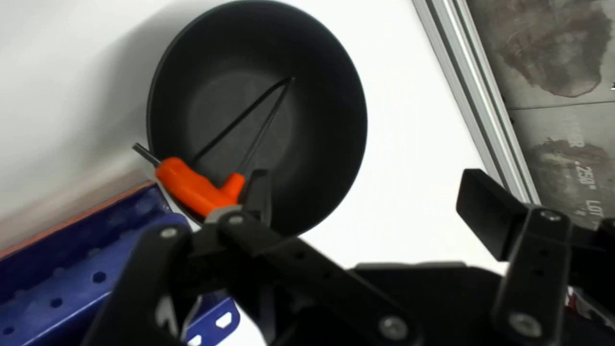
**Question:** Depth ordering question: the black bowl at (322, 120) in front of the spot at (47, 215) relative to the camera?
**Answer:** no

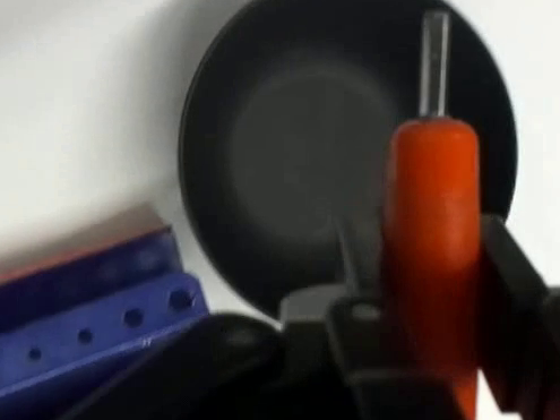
**Question:** Depth ordering question: the spot at (251, 127) in front of the spot at (39, 386) relative to the camera?
**Answer:** no

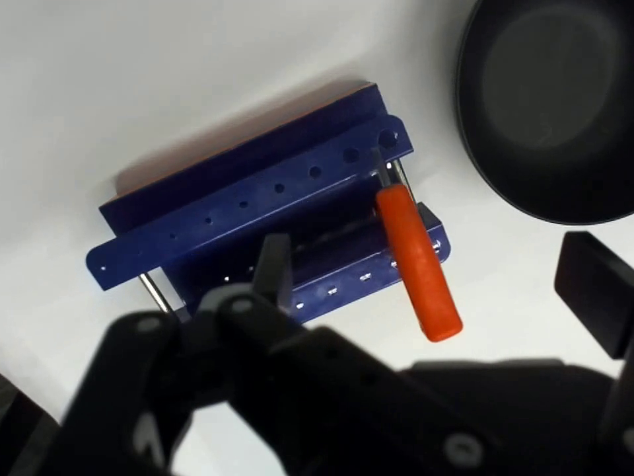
**Question:** Depth ordering question: the spot at (139, 353) in front of the spot at (60, 301) relative to the camera?
**Answer:** yes

